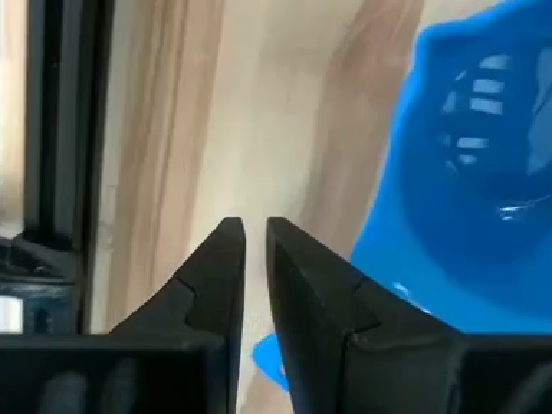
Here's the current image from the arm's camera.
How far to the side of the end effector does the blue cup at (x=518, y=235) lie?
0.06 m to the right.
